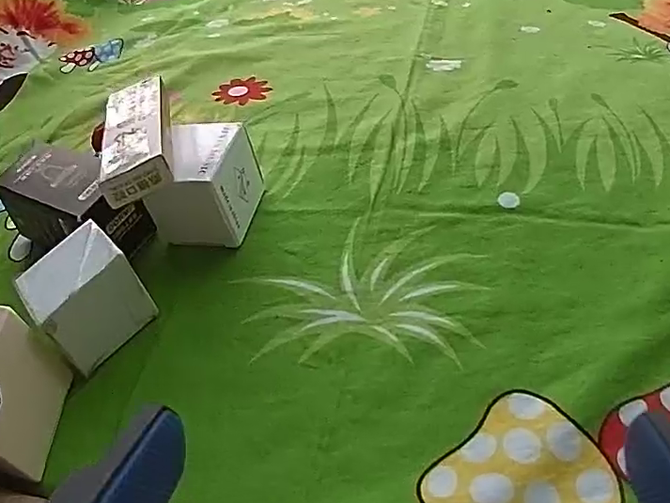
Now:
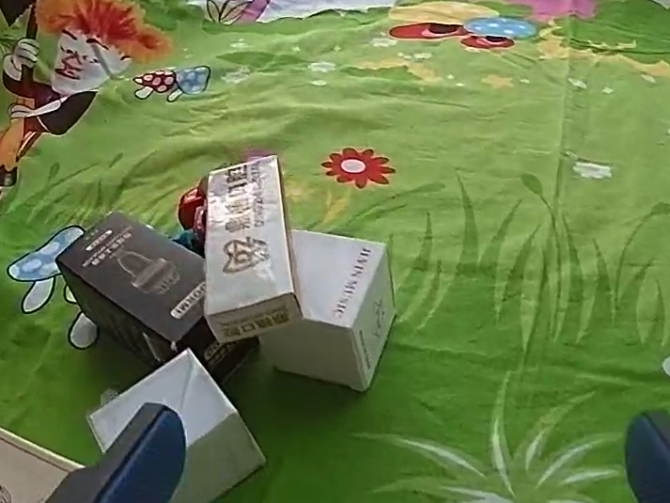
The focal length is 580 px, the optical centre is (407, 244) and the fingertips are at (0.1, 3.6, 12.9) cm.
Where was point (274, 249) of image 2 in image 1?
[151, 132]
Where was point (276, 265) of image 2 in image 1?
[151, 142]
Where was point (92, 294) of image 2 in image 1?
[19, 202]
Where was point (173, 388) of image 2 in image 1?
[76, 247]
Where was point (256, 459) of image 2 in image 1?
[149, 308]
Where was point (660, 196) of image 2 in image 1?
[505, 76]
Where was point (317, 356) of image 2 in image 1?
[194, 219]
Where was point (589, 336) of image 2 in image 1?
[430, 184]
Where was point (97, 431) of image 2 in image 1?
[20, 288]
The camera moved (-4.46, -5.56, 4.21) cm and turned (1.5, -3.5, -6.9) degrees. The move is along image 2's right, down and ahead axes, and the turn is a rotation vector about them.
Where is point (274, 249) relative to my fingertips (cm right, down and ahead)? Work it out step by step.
Match in image 1: (151, 132)
Lens distortion: too large to triangulate
Depth ~ 19.2 cm
Right of the camera = (x - centre x) * depth / focal length = (274 - 407) * 19.2 / 580 = -4.4 cm
Down from the camera = (y - centre y) * depth / focal length = (249 - 244) * 19.2 / 580 = 0.2 cm
Offset = (right, down, depth) - fingertips = (-4.4, 0.2, 19.2) - (0.1, 3.6, 12.9) = (-4.5, -3.4, 6.3) cm
Between the fingers? no
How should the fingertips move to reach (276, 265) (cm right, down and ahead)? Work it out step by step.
Match in image 1: (151, 142)
Lens distortion: too large to triangulate
Depth ~ 18.7 cm
Right of the camera = (x - centre x) * depth / focal length = (276 - 407) * 18.7 / 580 = -4.2 cm
Down from the camera = (y - centre y) * depth / focal length = (265 - 244) * 18.7 / 580 = 0.7 cm
Offset = (right, down, depth) - fingertips = (-4.2, 0.7, 18.7) - (0.1, 3.6, 12.9) = (-4.3, -2.9, 5.8) cm
Between the fingers? no
